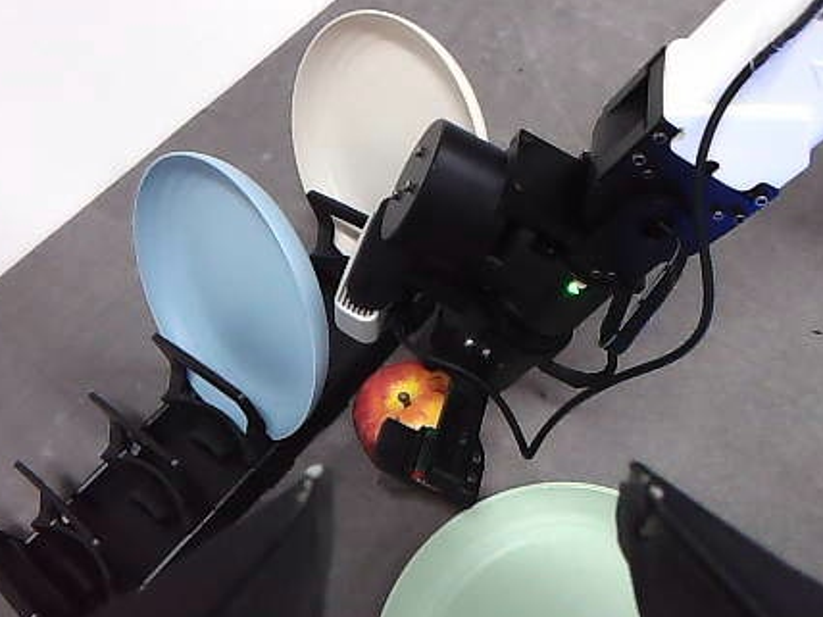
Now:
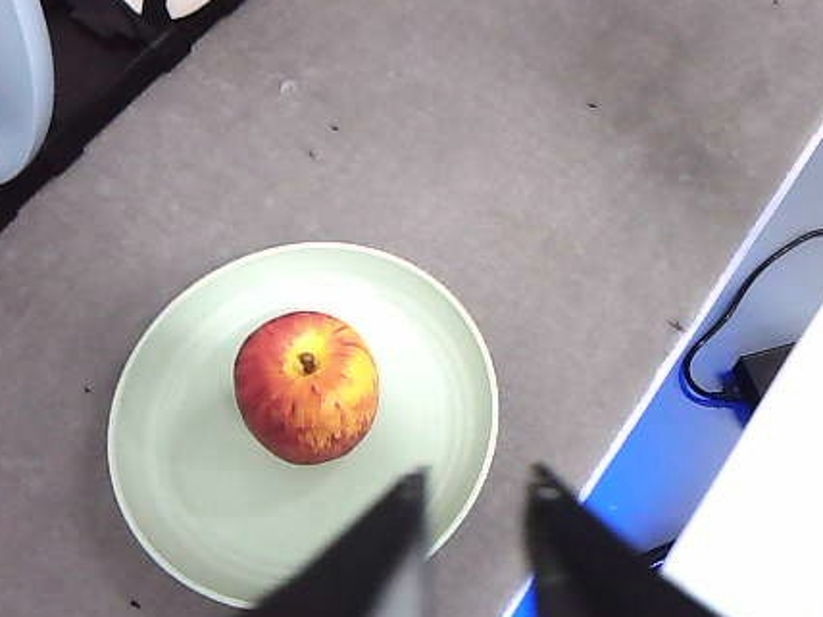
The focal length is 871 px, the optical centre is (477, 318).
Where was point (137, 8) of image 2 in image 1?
hidden
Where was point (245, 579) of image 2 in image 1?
out of view
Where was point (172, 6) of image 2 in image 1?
hidden
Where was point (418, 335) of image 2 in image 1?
hidden
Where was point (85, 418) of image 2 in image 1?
out of view
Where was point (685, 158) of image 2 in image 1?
out of view
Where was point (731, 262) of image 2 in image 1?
out of view
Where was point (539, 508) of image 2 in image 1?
on the gripper
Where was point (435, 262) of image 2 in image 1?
hidden
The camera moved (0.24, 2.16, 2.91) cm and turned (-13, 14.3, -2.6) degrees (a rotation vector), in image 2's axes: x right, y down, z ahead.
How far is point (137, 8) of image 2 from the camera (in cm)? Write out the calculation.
Match in image 1: hidden, so can't triangulate
Estimated depth: about 57.3 cm
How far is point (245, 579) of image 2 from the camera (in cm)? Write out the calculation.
Match in image 1: out of view, so can't triangulate
Estimated depth: about 43.3 cm
